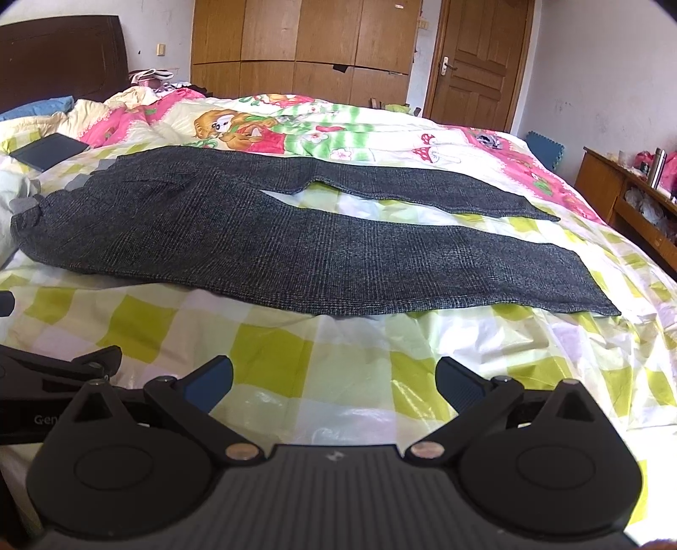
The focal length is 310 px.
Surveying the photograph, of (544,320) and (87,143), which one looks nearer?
(544,320)

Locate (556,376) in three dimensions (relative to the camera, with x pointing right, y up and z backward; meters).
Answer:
(0.182, -0.077, -0.204)

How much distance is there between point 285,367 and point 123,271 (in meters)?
0.185

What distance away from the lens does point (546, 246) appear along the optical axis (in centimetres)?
38.1

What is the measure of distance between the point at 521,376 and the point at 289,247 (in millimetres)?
250

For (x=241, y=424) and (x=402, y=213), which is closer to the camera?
(x=241, y=424)

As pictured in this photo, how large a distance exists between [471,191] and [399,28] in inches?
79.45

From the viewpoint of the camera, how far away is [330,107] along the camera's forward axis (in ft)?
3.263

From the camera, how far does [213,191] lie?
33.9 centimetres

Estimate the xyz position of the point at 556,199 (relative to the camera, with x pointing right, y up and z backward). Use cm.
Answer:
(59.3, 22.4, -66.9)

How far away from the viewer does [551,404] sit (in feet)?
0.211

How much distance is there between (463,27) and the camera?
1.918m

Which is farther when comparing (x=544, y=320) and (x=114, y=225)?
(x=114, y=225)

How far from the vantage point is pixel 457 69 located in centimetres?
219.5

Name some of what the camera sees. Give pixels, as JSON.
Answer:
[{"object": "clear plastic sheet", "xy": [529, 338]}, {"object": "wooden side cabinet", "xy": [626, 198]}]

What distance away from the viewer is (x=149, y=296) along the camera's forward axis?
23.8 centimetres

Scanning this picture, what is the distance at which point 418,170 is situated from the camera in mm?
549

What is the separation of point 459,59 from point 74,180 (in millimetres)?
2968
